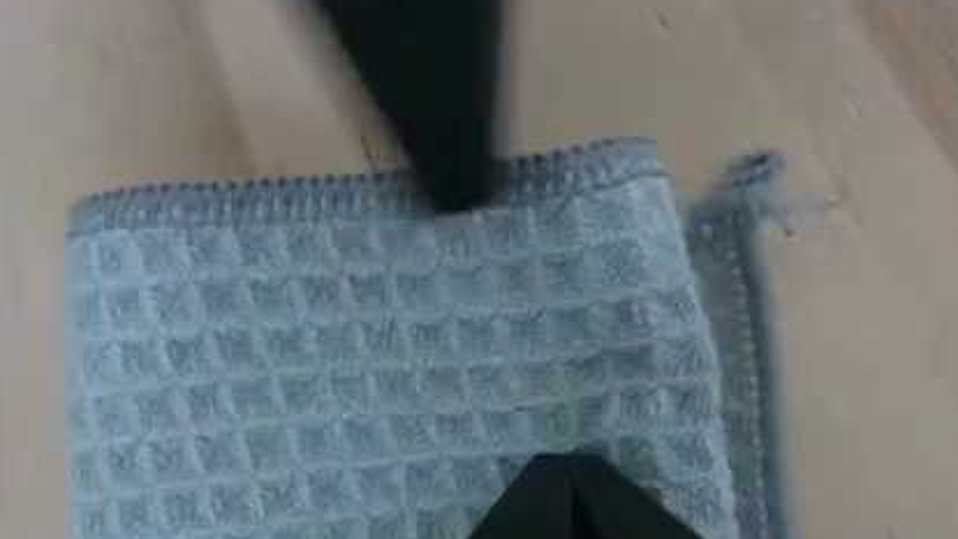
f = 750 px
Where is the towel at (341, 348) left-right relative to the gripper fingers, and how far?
Left 39 mm
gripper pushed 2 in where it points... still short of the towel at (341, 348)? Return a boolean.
False
